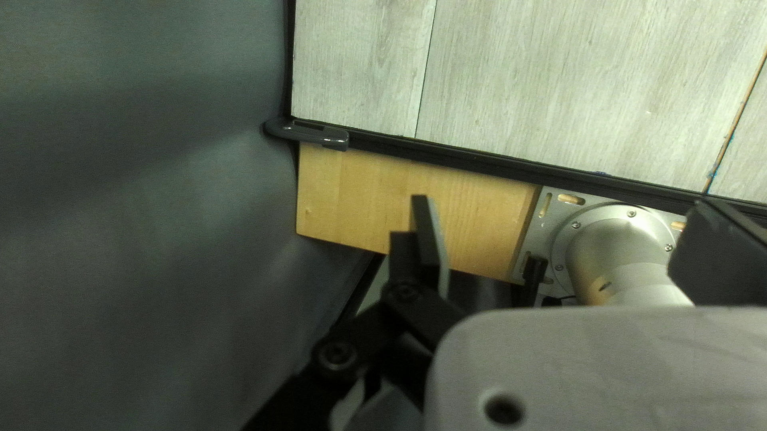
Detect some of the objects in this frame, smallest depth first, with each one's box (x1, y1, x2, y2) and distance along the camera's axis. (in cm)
1. light wooden board: [416, 0, 767, 191]; 42.8 cm
2. light wooden board: [709, 69, 767, 203]; 43.3 cm
3. light wooden board: [292, 0, 435, 137]; 49.0 cm
4. light wooden board: [297, 144, 540, 279]; 55.4 cm

